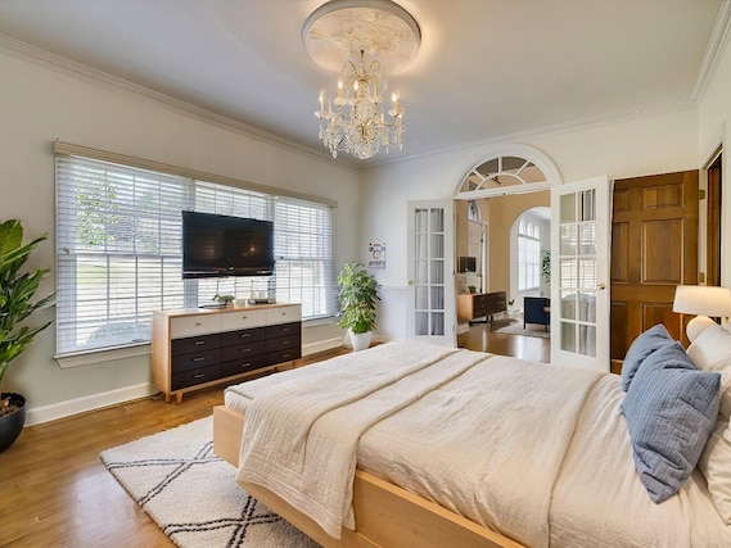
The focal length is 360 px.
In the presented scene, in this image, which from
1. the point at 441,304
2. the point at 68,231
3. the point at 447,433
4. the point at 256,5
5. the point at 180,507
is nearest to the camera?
the point at 447,433

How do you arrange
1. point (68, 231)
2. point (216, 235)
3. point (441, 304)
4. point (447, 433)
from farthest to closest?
point (441, 304) → point (216, 235) → point (68, 231) → point (447, 433)

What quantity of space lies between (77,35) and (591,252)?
4.80 meters

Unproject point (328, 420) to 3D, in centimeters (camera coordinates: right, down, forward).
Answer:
(-15, 62, 152)

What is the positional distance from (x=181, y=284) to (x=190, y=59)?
6.74 ft

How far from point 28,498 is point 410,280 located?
13.3ft

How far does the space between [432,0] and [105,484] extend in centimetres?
341

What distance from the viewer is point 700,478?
104cm

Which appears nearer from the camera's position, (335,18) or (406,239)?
(335,18)

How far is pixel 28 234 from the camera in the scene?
2.88 meters

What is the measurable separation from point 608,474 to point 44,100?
423 cm

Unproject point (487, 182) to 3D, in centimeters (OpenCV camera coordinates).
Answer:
(170, -126, 495)

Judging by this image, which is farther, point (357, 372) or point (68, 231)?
point (68, 231)

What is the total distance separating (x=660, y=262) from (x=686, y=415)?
318 cm

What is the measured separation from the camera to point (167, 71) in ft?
10.0

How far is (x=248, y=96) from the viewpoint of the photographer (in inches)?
137

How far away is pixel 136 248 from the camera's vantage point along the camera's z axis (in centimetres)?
341

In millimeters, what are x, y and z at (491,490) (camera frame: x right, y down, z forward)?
(389, 668, 1096)

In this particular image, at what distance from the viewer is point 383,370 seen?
2.20m

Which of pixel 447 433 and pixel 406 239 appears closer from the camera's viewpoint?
pixel 447 433

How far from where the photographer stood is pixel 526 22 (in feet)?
7.70

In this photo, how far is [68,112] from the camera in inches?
120

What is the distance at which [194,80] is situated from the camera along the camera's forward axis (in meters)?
3.19
